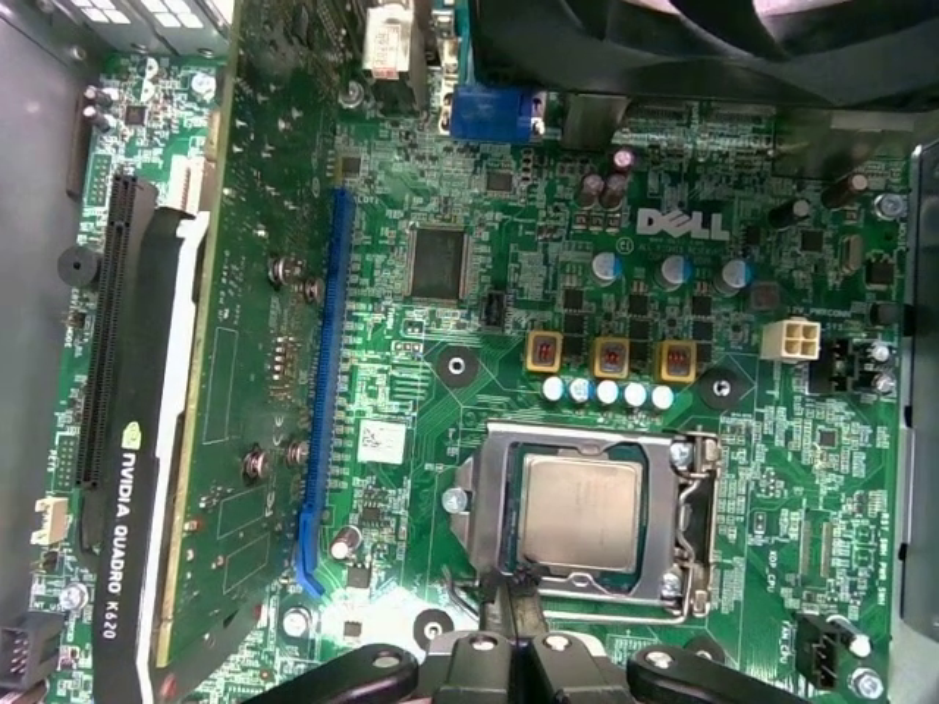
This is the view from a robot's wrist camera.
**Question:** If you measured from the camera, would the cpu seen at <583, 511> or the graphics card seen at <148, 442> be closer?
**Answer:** the graphics card

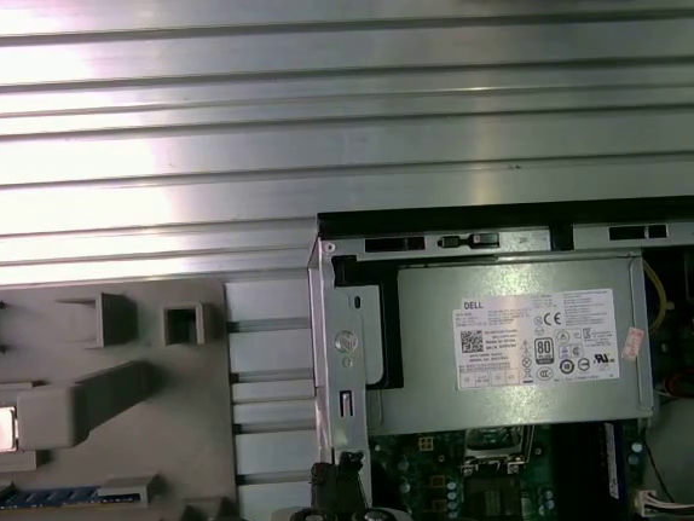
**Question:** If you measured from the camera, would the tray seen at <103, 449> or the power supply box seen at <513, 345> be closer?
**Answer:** the power supply box

